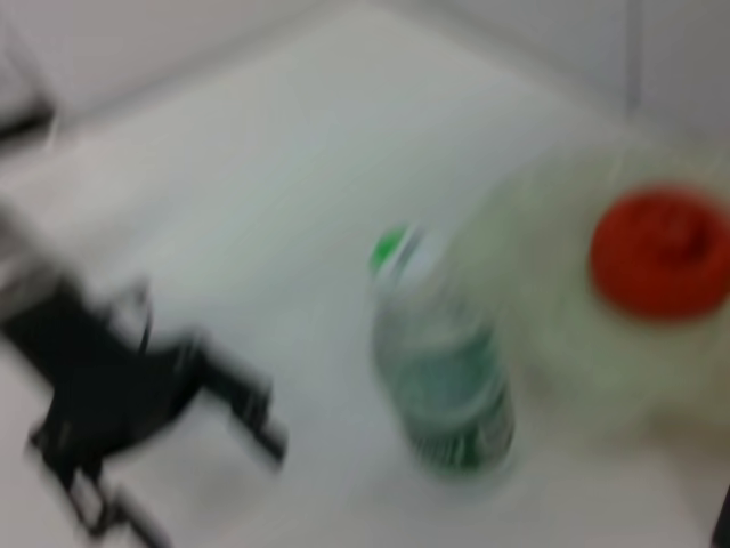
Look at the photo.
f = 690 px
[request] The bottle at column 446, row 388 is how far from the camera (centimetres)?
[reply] about 31.3 cm
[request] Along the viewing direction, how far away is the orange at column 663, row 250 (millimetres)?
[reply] about 398 mm
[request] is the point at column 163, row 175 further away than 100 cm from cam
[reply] nope
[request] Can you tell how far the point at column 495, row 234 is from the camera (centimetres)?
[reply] about 46.8 cm
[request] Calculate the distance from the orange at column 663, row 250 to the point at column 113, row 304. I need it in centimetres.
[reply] about 39.7 cm
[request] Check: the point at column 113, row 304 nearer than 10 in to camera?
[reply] nope
